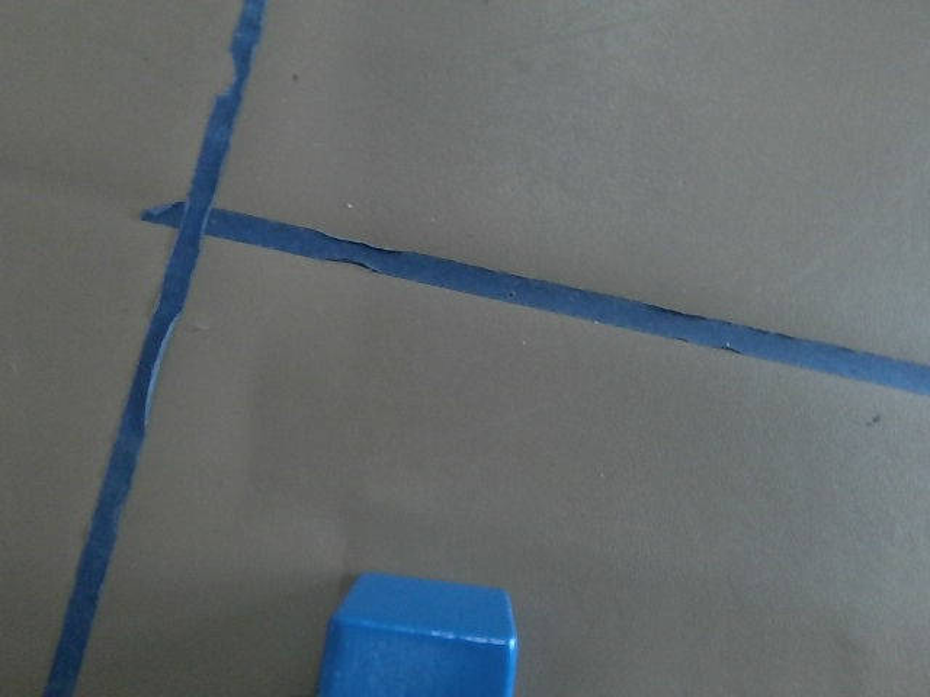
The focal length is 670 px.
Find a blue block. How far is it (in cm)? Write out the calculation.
Position in the image: (404, 638)
Opposite edges: (327, 635), (515, 635)
Span in pixels = 515 - 327 = 188 px
Physical span ≈ 4.8 cm
Depth = focal length · physical span / span in pixels = 670 · 4.8 / 188 = 17.1 cm
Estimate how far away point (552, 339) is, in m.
0.229
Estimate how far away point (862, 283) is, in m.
0.232
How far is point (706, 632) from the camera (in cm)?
22.1
